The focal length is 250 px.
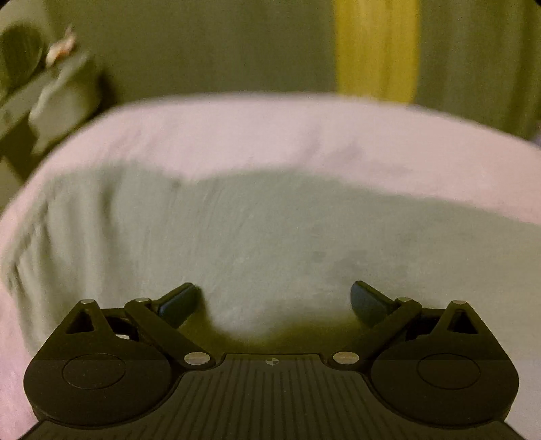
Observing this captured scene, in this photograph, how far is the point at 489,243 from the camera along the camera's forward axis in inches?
5.21

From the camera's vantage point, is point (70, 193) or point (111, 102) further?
point (111, 102)

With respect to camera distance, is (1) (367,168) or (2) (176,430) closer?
(2) (176,430)

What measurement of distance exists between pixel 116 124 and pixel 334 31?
800mm

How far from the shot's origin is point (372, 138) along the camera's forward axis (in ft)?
0.901

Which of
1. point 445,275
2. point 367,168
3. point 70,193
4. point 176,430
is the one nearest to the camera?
point 176,430

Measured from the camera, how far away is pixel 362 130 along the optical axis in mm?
287

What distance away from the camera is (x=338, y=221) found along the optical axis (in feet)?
0.479

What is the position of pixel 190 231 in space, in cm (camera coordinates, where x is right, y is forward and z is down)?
(-5.7, 16.0, 0.4)

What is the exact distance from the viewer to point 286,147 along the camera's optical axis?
275mm

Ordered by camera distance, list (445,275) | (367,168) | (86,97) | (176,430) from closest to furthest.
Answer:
(176,430), (445,275), (367,168), (86,97)

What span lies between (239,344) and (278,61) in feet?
3.347

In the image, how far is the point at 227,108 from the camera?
36.0 cm

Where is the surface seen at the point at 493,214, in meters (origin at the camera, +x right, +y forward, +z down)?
(0.175, 0.150, -0.008)

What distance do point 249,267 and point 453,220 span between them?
0.139 meters

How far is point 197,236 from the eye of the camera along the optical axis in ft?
0.516

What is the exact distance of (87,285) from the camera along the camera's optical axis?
146 mm

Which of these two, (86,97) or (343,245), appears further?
(86,97)

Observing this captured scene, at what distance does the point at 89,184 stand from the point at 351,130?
291mm

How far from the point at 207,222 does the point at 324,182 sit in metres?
0.080

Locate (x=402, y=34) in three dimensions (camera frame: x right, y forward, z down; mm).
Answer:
(457, 645, -699)

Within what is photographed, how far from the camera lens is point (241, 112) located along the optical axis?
0.346 metres

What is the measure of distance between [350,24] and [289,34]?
23.6 cm
